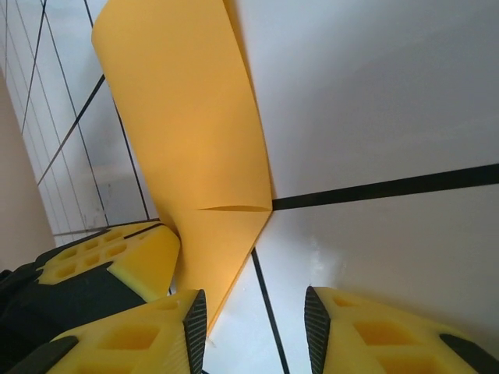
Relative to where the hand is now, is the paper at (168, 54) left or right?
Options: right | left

left

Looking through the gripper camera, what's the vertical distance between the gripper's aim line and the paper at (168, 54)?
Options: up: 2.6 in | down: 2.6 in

up: 2.6 in

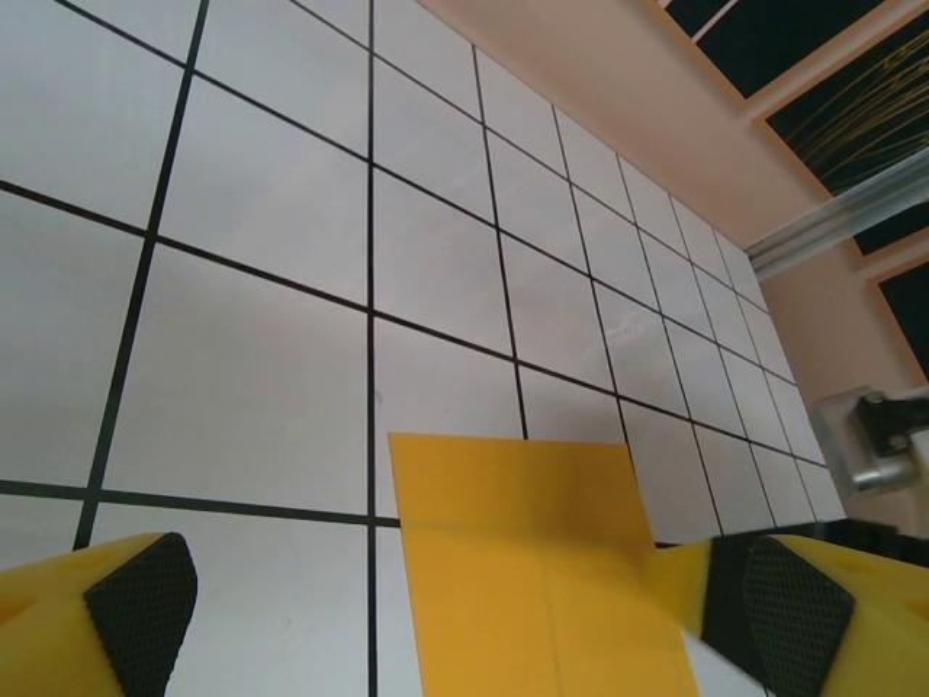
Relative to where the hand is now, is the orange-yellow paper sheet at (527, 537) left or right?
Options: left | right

right

